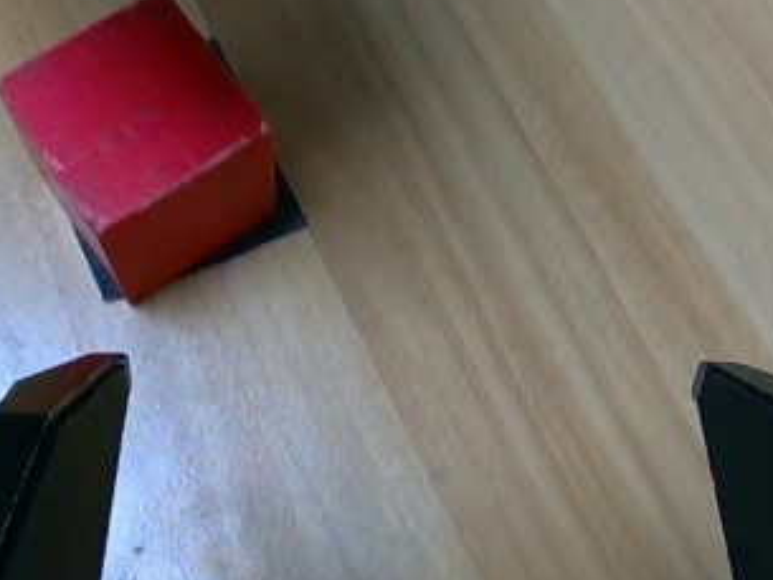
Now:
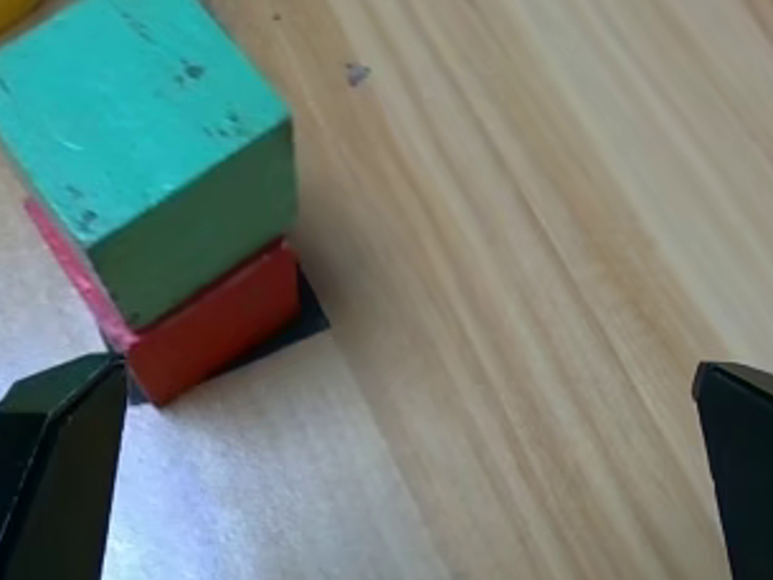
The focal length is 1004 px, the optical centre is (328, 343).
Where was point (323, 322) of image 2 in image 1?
[300, 220]
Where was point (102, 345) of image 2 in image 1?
[76, 242]
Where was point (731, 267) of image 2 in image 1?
[711, 171]
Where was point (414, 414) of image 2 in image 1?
[392, 312]
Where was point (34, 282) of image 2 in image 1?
[5, 178]
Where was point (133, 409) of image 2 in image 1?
[107, 305]
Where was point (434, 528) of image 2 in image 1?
[411, 424]
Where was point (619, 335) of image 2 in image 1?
[599, 237]
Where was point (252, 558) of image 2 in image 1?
[227, 453]
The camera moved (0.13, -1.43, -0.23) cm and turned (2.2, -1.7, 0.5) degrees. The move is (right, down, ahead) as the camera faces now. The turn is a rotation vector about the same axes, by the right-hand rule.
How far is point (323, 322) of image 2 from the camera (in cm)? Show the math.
Same point in image 1: (300, 220)
Lens distortion: small
Corrected for the turn = (300, 220) rotated by (-2.2, 1.7, -0.5) degrees = (329, 259)
Parallax in y = 259 − 322 = -63 px
Pixels from centre = 259 − 343 = -84 px
Depth = (focal length × move down − pixels from centre × move ahead) ÷ parallax = (1004 × (-1.43) − (-84) × (-0.23)) ÷ (-63) = (-1435.72 − 19.32) ÷ (-63) = -1455.04 ÷ (-63) = 23.1 cm
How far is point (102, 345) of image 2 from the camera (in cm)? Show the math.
Same point in image 1: (76, 242)
Lens distortion: small
Corrected for the turn = (76, 242) rotated by (-2.2, 1.7, -0.5) degrees = (107, 283)
Parallax in y = 283 − 345 = -62 px
Pixels from centre = 283 − 343 = -60 px
Depth = (focal length × move down − pixels from centre × move ahead) ÷ parallax = (1004 × (-1.43) − (-60) × (-0.23)) ÷ (-62) = (-1435.72 − 13.8) ÷ (-62) = -1449.52 ÷ (-62) = 23.4 cm
